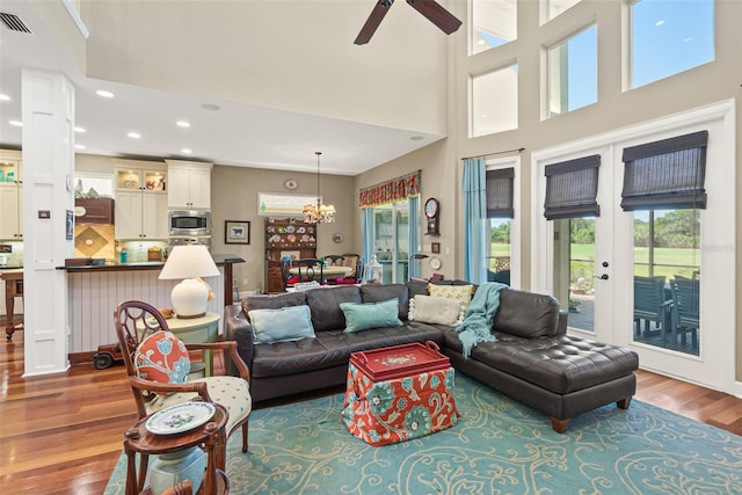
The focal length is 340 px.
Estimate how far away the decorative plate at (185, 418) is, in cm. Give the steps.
Endpoints: (145, 427), (216, 409)
Actual span ≈ 29.0 cm
Apparent span = √((216 − 145)² + (427 − 409)²) = 73 px
Distance = focal length × actual span ÷ apparent span = 340 × 29.0 ÷ 73 = 135.1 cm
